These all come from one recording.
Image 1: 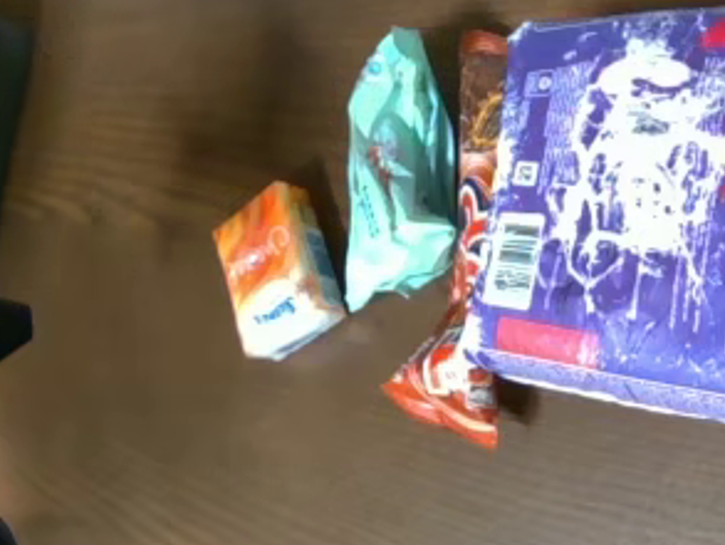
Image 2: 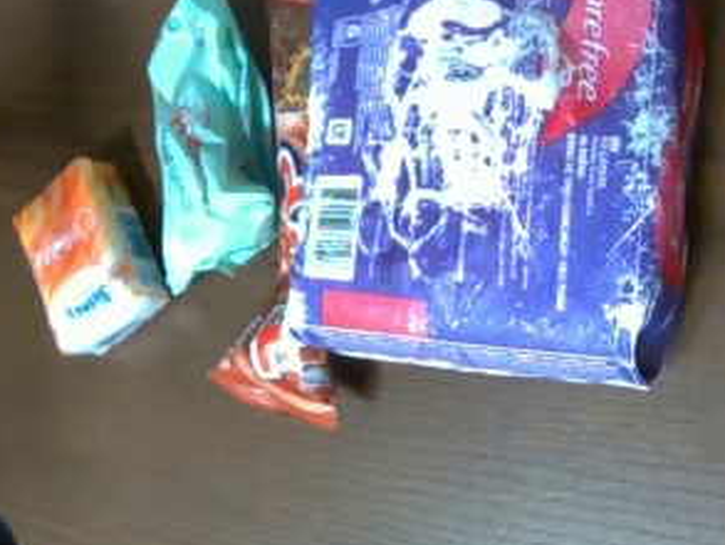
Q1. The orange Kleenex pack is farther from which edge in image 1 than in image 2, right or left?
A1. left

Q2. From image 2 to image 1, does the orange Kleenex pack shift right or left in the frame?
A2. right

